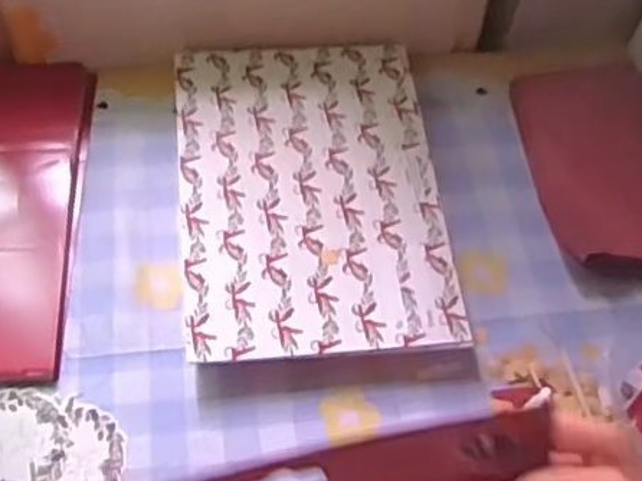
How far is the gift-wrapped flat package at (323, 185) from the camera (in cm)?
59.2
